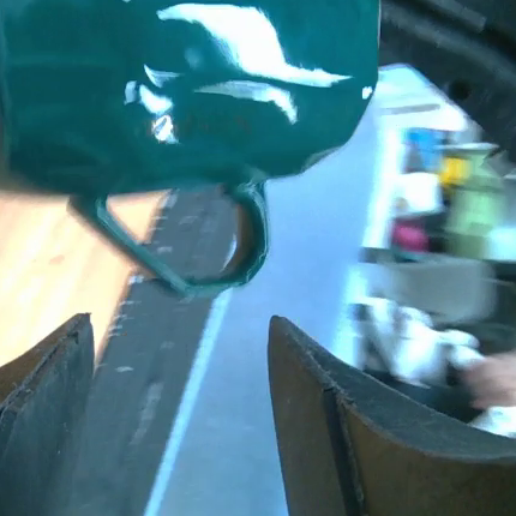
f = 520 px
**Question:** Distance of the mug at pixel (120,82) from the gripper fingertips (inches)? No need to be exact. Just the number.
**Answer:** 3

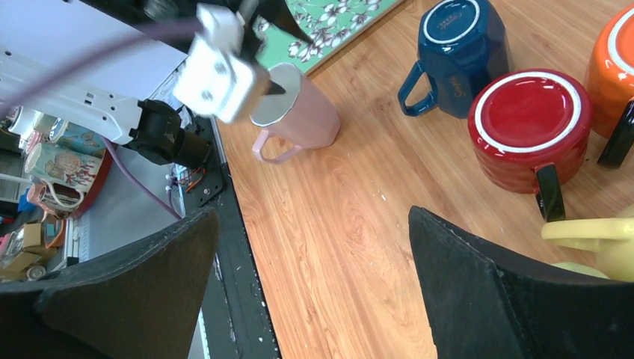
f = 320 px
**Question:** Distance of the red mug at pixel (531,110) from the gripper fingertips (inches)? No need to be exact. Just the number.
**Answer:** 8

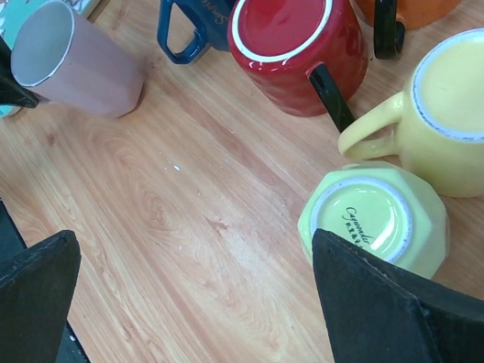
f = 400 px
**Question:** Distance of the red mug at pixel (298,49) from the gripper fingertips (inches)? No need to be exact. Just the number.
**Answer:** 7

